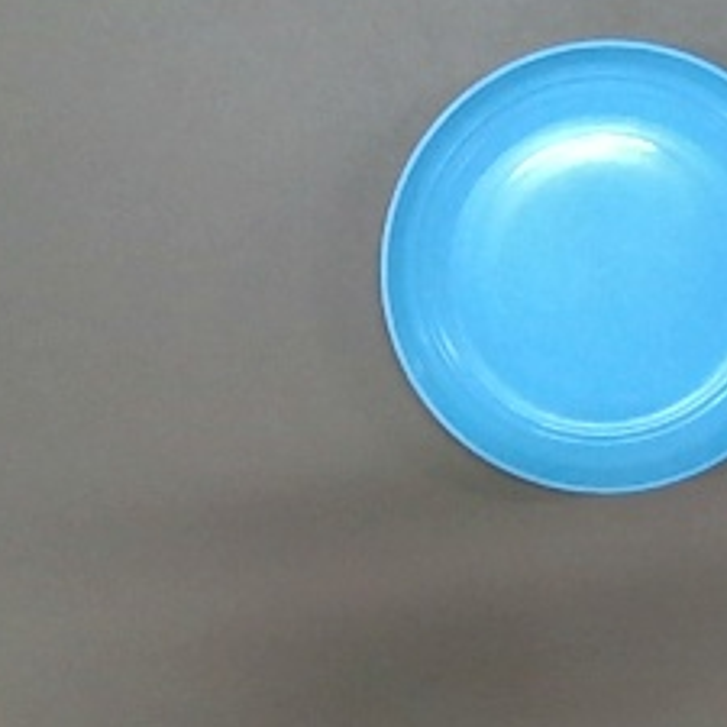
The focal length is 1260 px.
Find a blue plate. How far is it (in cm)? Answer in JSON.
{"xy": [605, 260], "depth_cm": 56.5}
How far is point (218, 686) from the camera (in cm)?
60.2
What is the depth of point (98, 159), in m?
0.563
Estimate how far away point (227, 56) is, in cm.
55.6
